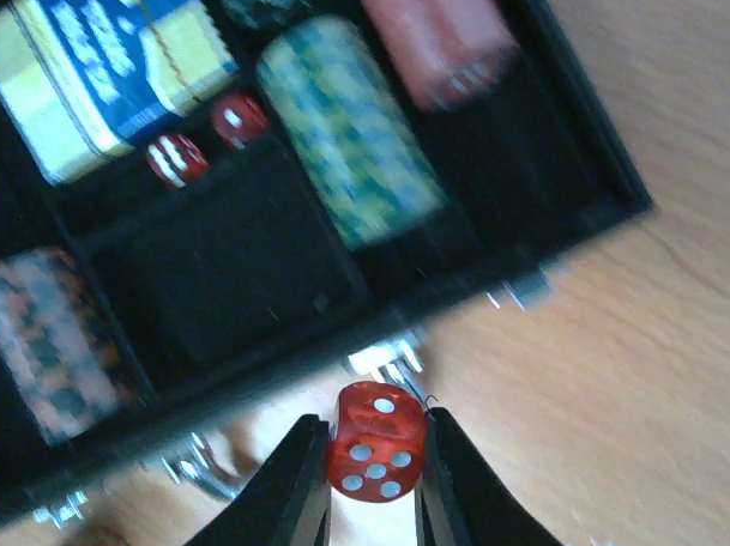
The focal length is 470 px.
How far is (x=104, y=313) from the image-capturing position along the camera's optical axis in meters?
0.19

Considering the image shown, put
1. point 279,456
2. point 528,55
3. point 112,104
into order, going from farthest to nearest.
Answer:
point 112,104, point 528,55, point 279,456

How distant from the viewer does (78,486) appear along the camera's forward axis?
18.2 centimetres

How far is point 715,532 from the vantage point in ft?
0.60

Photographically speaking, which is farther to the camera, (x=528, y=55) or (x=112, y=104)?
(x=112, y=104)

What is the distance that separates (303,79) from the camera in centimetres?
15.0

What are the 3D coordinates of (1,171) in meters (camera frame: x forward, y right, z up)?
(0.213, -0.166, 0.046)

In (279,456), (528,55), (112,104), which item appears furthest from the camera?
(112,104)

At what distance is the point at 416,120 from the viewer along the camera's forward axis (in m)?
0.17

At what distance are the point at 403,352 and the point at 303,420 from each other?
0.291 feet

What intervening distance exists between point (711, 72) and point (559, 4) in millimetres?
61

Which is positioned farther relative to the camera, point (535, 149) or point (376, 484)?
point (535, 149)

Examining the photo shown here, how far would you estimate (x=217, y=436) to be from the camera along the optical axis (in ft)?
0.69

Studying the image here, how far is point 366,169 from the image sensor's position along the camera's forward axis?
0.489 feet

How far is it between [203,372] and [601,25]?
0.21 m

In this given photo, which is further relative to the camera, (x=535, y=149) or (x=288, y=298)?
(x=288, y=298)

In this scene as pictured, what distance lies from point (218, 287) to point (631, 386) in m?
0.17

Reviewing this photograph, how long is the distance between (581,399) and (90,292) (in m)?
0.20

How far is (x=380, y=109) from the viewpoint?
5.92 inches

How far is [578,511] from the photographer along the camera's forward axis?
190 mm

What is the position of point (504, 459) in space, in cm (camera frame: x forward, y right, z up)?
(19.3, 5.7, -7.7)

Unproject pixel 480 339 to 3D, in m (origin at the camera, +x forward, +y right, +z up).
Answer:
(0.191, 0.047, -0.027)

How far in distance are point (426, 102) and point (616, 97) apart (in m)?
0.08
